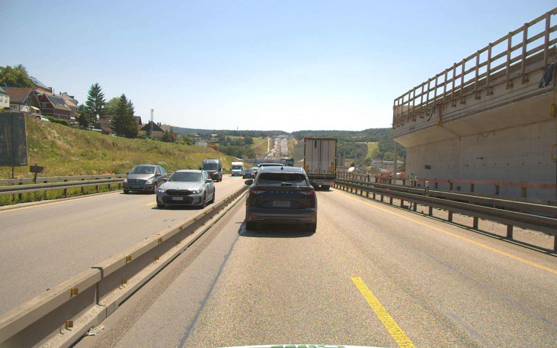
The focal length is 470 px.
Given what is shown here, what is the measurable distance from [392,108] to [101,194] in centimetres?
2099

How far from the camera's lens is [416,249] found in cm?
941

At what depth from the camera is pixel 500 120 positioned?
63.9 ft

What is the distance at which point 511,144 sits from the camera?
19502 millimetres

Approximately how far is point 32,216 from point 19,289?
9663 mm

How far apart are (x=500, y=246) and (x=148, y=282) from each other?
7590 mm

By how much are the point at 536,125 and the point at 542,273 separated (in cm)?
1206

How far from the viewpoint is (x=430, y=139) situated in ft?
94.7

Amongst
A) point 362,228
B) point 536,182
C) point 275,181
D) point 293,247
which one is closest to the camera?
point 293,247

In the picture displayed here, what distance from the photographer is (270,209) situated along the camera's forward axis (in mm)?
10909

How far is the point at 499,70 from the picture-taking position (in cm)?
1823

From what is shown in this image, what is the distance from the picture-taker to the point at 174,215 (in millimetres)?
15298

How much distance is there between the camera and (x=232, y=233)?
11.4 m

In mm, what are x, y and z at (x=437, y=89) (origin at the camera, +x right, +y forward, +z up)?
(8292, 25223, 4202)

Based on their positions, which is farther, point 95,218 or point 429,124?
point 429,124

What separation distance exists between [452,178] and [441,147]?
2.54 meters

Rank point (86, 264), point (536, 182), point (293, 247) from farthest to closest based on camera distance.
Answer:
point (536, 182)
point (293, 247)
point (86, 264)

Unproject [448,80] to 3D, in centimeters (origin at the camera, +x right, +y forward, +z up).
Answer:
(837, 2378, 440)

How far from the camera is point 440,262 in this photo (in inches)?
320

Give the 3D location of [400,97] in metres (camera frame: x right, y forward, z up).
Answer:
(8.25, 32.90, 4.95)

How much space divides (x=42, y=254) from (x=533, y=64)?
51.4ft

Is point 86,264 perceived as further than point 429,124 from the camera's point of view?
No

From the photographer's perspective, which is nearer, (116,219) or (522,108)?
(116,219)
